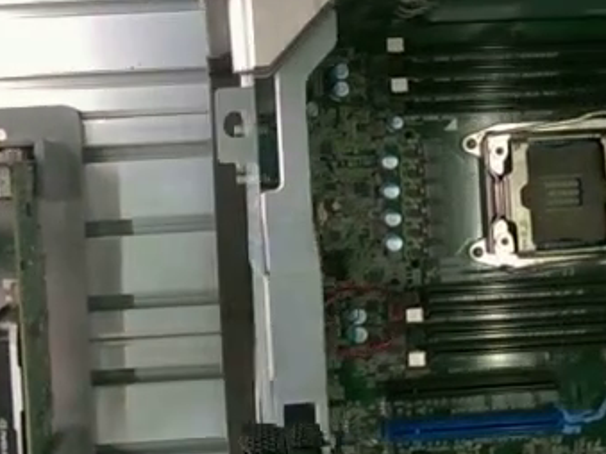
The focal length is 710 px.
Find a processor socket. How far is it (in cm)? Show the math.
Position in the image: (563, 181)
Edges: (557, 121), (566, 262)
Apparent span = √((566 - 557)² + (262 - 121)²) = 141 px
Actual span ≈ 7.3 cm
Distance from the camera = focal length · actual span / apparent span = 710 · 7.3 / 141 = 36.8 cm
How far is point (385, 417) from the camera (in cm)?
36.0
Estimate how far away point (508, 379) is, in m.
0.361
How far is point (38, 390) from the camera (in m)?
0.314
